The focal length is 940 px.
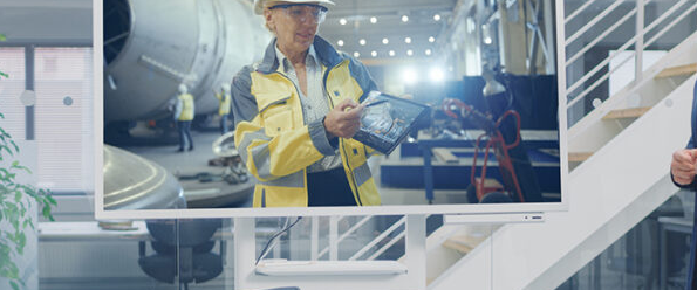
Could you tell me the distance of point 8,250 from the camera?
3.55m

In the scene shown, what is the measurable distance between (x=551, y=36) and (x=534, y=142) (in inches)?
13.1

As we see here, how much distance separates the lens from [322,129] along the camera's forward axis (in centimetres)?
274

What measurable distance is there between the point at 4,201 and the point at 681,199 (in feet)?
8.47

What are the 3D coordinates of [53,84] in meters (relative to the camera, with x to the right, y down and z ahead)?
(-1.10, -0.23, 3.59)

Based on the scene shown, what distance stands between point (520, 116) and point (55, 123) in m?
1.77

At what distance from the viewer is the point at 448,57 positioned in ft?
9.50

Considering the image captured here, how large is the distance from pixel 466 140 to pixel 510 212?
0.88ft

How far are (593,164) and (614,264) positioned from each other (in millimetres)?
460

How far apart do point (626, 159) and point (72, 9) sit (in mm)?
2161

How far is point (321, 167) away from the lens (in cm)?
280

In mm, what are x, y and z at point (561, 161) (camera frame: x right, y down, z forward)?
(664, 53, 2905)

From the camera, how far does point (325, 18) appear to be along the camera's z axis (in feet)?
9.30

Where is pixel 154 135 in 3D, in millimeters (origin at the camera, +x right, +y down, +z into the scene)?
(-618, -31, 3027)

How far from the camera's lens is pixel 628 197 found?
11.4 feet

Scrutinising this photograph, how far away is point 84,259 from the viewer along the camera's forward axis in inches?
141

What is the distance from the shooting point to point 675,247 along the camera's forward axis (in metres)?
3.66

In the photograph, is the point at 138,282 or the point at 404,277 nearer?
the point at 404,277

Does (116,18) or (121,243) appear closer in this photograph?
(116,18)

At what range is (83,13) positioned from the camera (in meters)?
3.64
